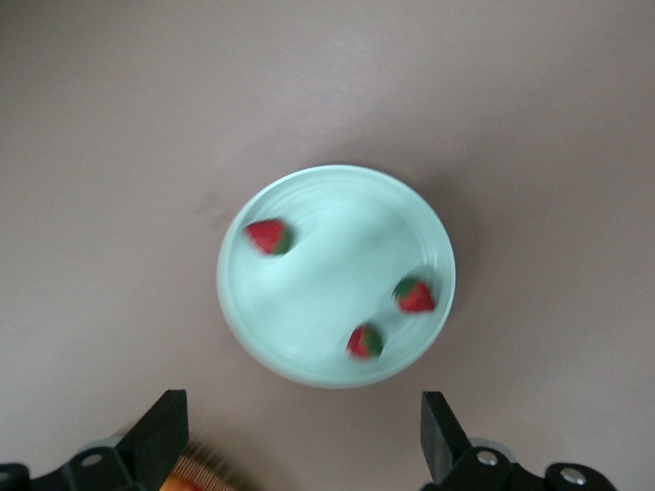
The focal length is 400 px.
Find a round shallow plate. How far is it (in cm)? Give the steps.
Pixel: (366, 232)
Endpoints: (217, 276), (454, 276)
Size in the image = 454 − 217 = 237 px
Real size ≈ 19.9 cm
Depth = focal length × real size ÷ size in the image = 400 × 19.9 ÷ 237 = 33.6 cm
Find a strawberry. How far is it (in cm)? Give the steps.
Pixel: (412, 294)
Endpoints: (405, 277), (419, 311)
Size in the image = √((419 − 405)² + (311 − 277)²) = 37 px
Real size ≈ 3.2 cm
Depth = focal length × real size ÷ size in the image = 400 × 3.2 ÷ 37 = 34.6 cm
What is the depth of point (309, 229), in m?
0.346
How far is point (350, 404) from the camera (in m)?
0.399
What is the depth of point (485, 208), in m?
0.339
